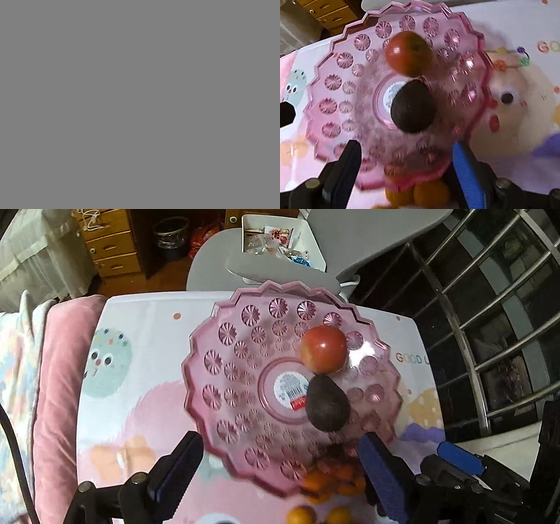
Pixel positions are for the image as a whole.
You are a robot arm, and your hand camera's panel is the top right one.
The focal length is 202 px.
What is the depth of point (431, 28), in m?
0.29
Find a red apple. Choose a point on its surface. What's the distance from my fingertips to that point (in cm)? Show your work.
Where the fingertips would meet: at (408, 147), depth ≈ 12.9 cm
Red apple: at (408, 57), depth ≈ 24.6 cm
Forward = object depth − fingertip depth = 24.6 − 12.9 = 11.7 cm
Right of the fingertips ≈ 0.1 cm
Down from the fingertips ≈ -7.9 cm
Distance = √(forward² + right² + down²) = √(11.7² + 0.1² + (-7.9)²) = 14.1 cm
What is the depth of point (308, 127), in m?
0.28
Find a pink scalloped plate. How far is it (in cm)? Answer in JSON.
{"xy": [340, 89], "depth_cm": 33.0}
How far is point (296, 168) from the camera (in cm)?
34.6
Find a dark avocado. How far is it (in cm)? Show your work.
Position in the image: (413, 107)
Edge pixels: (396, 126), (430, 91)
Size in pixels = √((430 − 396)² + (126 − 91)²) = 49 px
Physical size ≈ 6.2 cm
Depth = focal length × physical size ÷ size in pixels = 202 × 6.2 ÷ 49 = 25.6 cm
